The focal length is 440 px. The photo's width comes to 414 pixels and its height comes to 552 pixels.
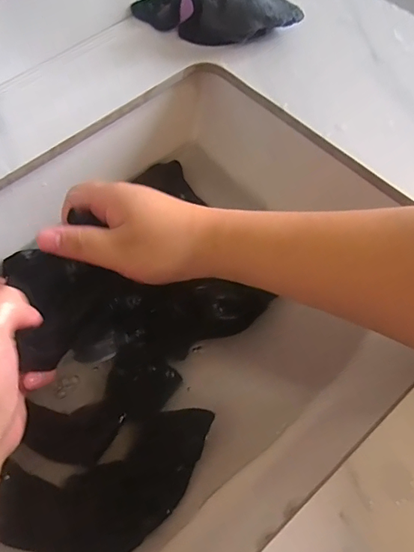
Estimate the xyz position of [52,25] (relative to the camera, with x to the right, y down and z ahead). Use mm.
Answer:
(-137, -221, 392)

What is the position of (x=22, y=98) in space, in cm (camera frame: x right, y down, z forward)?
(-15.7, -15.1, 37.5)

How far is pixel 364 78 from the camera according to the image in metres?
0.378

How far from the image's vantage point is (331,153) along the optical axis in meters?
0.347

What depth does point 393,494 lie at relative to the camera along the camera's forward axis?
0.746 ft

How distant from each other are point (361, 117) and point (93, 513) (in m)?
0.361

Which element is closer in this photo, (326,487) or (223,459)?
(326,487)

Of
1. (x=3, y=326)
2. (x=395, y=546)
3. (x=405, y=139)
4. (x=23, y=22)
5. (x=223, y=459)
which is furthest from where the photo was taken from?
(x=23, y=22)

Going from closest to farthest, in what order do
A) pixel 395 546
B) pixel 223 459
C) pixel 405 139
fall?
pixel 395 546, pixel 223 459, pixel 405 139

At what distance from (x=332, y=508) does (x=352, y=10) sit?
0.420m

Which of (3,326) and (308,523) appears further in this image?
(3,326)

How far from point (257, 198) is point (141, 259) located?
17.4 cm

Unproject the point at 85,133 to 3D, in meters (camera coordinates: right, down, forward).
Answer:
(-0.099, -0.116, 0.360)

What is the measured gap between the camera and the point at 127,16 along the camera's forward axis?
0.416 metres

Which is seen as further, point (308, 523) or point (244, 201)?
point (244, 201)

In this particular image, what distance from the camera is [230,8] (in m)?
0.373

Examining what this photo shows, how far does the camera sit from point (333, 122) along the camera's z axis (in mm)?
356

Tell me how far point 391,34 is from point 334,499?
1.277 ft

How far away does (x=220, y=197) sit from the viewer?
447 mm

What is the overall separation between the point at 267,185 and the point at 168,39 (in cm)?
15.9

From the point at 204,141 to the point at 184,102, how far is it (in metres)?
0.041

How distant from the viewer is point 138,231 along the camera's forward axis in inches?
11.24

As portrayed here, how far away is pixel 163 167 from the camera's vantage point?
0.430 metres
